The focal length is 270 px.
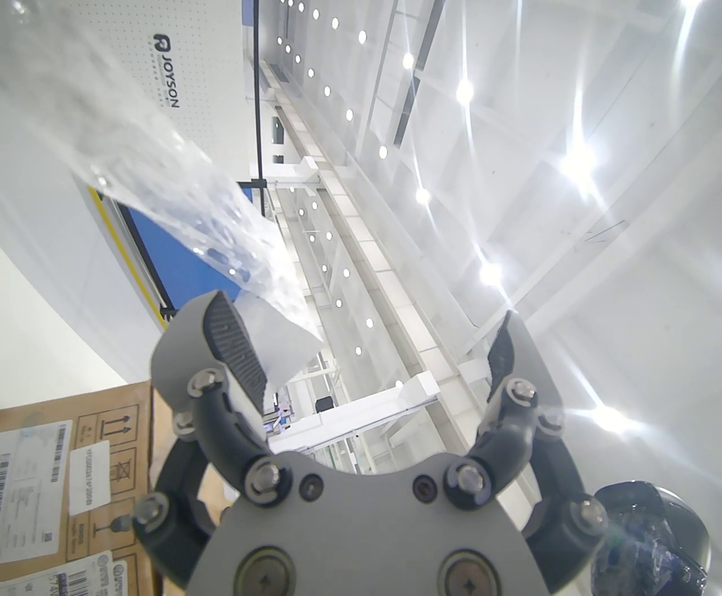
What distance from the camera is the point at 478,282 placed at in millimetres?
4885

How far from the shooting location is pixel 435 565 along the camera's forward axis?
1.88 inches

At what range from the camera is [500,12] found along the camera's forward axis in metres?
3.665

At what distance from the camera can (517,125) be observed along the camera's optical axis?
385.0 cm

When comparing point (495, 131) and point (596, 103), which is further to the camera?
point (495, 131)

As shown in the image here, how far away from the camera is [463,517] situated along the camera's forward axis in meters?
0.054

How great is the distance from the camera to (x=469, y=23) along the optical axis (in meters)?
4.082

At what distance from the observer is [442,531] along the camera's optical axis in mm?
52

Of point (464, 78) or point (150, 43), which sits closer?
point (150, 43)

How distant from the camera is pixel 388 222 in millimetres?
6426

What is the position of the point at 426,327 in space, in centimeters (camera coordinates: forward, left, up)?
(591.6, -127.8, -64.6)

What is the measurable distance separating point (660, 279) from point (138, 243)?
209.86 inches

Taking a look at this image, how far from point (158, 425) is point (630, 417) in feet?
16.277

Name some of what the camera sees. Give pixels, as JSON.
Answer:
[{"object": "tape", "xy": [170, 186]}]

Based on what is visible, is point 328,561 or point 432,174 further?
point 432,174

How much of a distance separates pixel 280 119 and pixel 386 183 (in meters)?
4.511

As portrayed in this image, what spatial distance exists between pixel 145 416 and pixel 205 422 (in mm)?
229

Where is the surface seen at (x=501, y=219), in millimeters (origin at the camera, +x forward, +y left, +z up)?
(4338, -2155, 1268)
